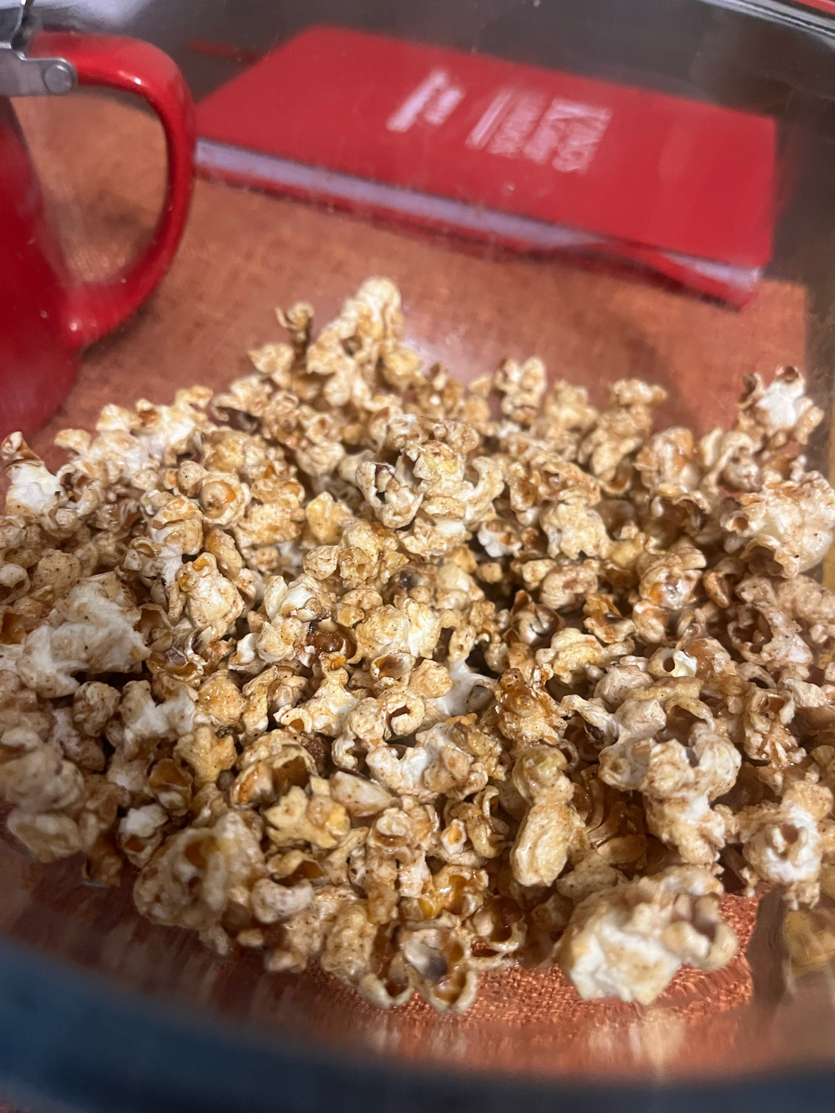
> What's the biggest dimension of the red kettle handle?
around 83 mm
> Which is largest, the red notebook or the golden brown popcorn piece located at (644, 935)?
the red notebook
> Range to the red notebook?
around 366 mm
> Depth check: which is nearer the camera, the golden brown popcorn piece located at (644, 935) or the red kettle handle?
the golden brown popcorn piece
